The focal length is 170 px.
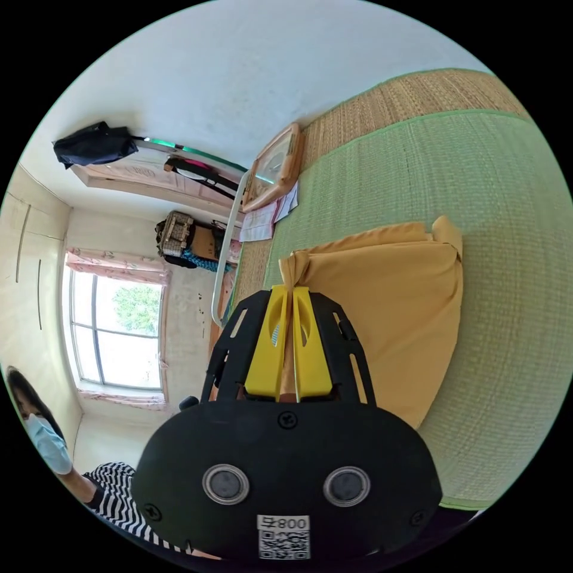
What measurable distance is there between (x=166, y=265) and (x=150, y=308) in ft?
2.740

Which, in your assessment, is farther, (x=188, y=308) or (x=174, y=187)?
(x=188, y=308)

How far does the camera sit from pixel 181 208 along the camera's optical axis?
166.6cm

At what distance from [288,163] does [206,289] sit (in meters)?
2.655

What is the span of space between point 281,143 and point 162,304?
288.9 cm

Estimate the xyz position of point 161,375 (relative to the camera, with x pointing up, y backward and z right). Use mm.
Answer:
(-1574, -2373, -2381)

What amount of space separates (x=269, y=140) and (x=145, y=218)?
2.535 m

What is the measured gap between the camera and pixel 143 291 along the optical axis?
224.4 centimetres

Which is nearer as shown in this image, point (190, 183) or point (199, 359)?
point (190, 183)

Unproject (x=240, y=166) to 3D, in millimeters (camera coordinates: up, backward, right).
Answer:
(840, -931, -329)

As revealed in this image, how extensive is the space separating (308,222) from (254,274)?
345 millimetres

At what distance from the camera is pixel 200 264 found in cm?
232.9

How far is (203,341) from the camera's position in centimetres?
276.4

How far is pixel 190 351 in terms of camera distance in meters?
2.655

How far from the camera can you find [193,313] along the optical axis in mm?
2637

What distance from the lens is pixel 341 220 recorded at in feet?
1.269

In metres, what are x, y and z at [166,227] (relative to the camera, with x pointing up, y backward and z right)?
(0.807, -1.718, -1.564)

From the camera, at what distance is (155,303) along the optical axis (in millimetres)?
2386

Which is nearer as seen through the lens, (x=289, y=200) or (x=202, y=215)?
(x=289, y=200)

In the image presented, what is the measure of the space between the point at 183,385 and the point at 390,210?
3.776 m

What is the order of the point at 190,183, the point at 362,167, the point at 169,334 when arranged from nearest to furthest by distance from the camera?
the point at 362,167 → the point at 190,183 → the point at 169,334

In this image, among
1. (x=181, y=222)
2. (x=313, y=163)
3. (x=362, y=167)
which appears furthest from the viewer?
(x=181, y=222)

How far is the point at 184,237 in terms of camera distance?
182.6cm
